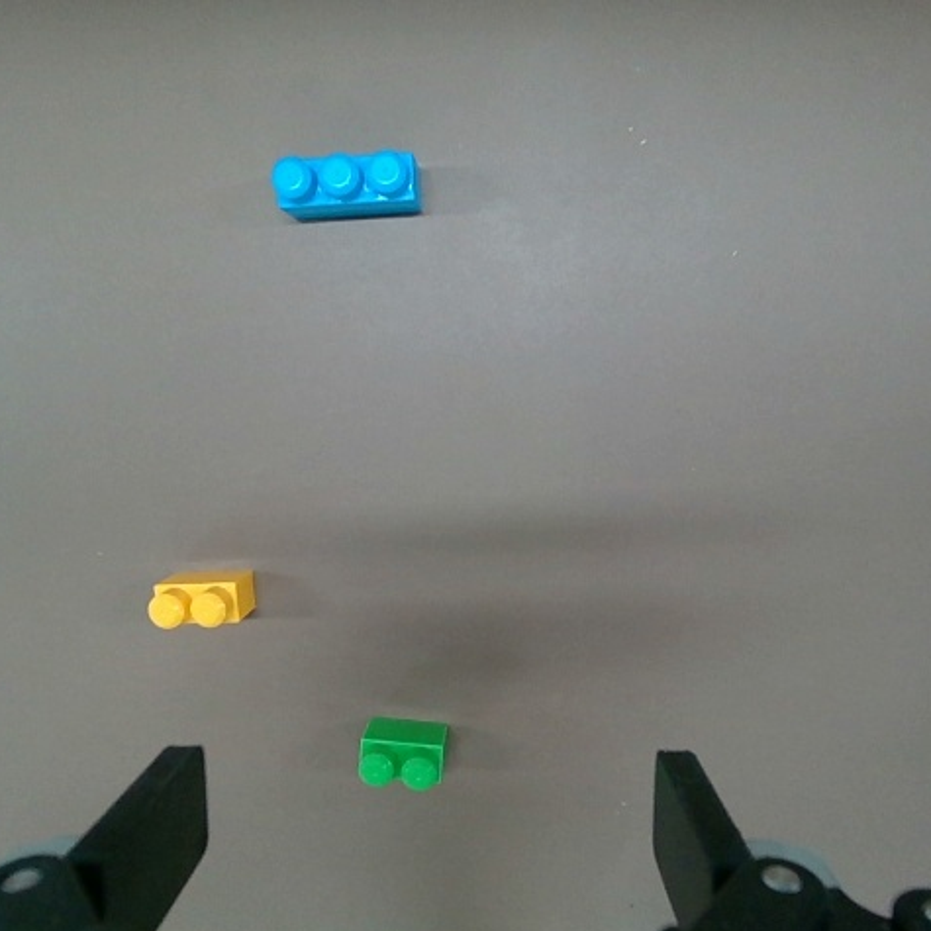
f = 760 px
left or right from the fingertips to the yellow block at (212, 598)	Left.
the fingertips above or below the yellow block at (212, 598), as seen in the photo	Below.
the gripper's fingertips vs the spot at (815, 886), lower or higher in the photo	Higher.
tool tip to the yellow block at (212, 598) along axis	37.8 cm.
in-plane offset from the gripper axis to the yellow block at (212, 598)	Left 18.5 cm, down 5.8 cm.
